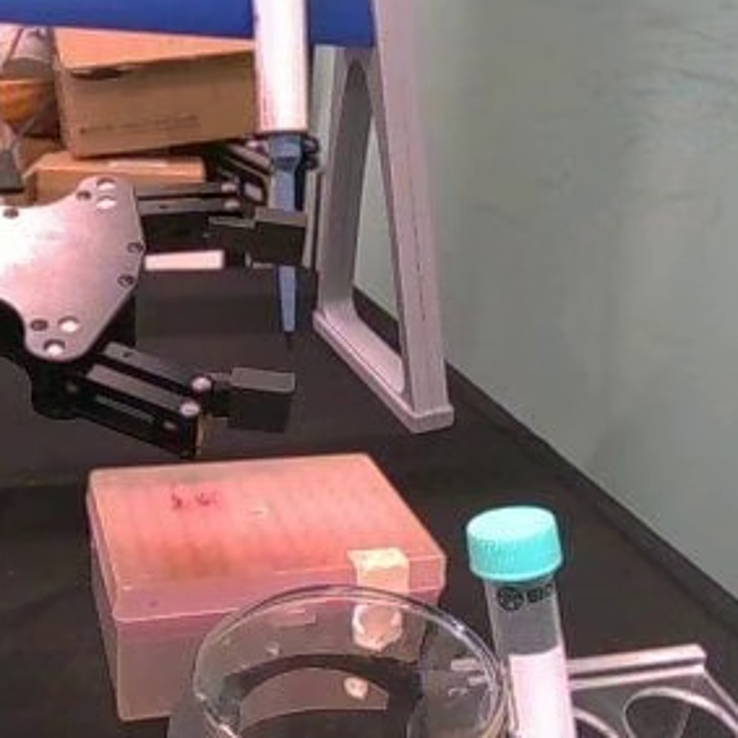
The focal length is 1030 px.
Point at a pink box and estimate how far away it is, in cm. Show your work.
Pixel: (194, 538)
Endpoints: (95, 596), (441, 573)
Span in the image = √((441 − 95)² + (596 − 573)²) = 347 px
Real span ≈ 12.0 cm
Depth = focal length × real span ÷ span in the image = 1030 × 12.0 ÷ 347 = 35.6 cm
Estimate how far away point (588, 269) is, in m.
1.116
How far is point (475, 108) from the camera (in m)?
1.311
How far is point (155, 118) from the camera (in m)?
1.839
